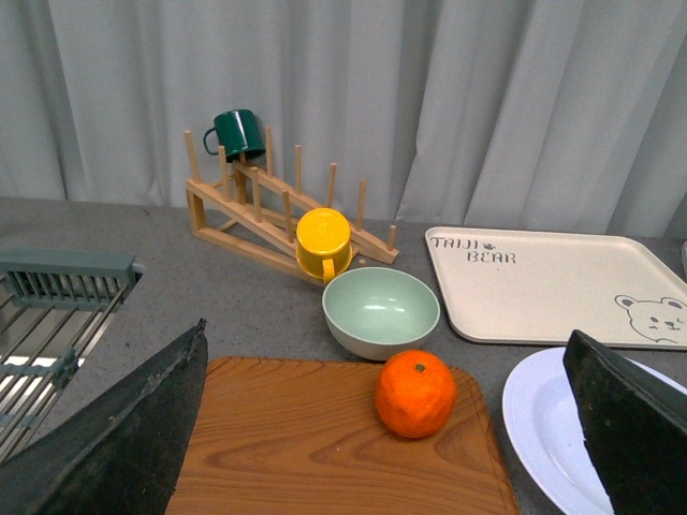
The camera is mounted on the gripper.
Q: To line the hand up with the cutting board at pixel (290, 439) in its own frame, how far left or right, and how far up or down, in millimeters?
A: 59 mm left, 273 mm down.
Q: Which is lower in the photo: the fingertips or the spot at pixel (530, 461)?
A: The spot at pixel (530, 461).
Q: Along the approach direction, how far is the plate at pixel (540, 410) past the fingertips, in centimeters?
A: Roughly 22.2 cm.
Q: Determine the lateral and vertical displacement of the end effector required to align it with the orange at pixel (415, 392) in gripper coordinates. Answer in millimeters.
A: 53 mm right, 214 mm down.
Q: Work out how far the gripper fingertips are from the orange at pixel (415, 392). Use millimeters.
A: Roughly 289 mm.
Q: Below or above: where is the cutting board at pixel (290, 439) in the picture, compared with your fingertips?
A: Below.
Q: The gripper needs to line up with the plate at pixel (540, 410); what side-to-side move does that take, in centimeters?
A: 19.1 cm right.
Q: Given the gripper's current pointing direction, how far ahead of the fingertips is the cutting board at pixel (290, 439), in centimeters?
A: Roughly 18.4 cm.
